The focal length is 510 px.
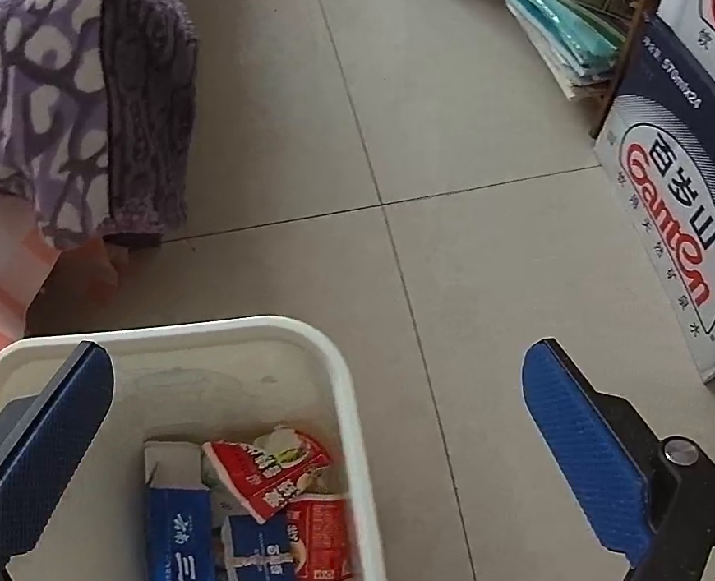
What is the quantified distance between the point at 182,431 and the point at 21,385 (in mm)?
168

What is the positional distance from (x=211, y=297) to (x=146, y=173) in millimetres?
194

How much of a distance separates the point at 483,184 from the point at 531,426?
12.19 inches

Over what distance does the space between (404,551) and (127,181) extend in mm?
427

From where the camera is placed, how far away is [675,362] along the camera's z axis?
516mm

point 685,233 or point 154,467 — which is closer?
point 154,467

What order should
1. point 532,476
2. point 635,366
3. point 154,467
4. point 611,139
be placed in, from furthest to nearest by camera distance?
point 611,139 > point 635,366 > point 532,476 > point 154,467

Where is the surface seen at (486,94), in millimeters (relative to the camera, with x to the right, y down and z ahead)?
(199, -288, 703)

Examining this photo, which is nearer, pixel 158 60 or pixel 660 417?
pixel 158 60

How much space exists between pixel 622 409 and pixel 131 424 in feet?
1.280

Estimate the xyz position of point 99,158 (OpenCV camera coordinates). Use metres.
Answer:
(-0.212, -0.103, 0.368)

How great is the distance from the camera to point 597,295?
559mm

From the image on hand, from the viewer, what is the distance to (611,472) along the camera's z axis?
2.90 inches

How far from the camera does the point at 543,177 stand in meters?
0.633

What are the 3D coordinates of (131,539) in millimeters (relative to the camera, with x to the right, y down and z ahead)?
(-197, 237, 393)

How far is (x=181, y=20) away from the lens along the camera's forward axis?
37.1 cm

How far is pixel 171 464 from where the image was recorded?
42.2cm

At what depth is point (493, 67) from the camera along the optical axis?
73.0 centimetres

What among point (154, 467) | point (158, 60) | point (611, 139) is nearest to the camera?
point (158, 60)

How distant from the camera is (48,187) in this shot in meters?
0.340

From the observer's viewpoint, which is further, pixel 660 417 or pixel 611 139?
pixel 611 139

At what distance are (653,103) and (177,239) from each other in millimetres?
594

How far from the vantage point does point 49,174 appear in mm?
336
